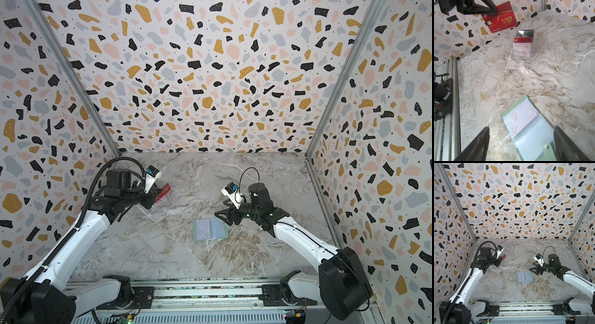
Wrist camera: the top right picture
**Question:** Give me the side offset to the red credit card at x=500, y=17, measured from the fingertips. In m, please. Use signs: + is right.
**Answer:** -0.051

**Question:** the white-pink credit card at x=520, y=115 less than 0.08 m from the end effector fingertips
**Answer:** no

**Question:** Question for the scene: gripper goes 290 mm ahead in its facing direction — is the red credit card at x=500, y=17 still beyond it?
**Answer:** no

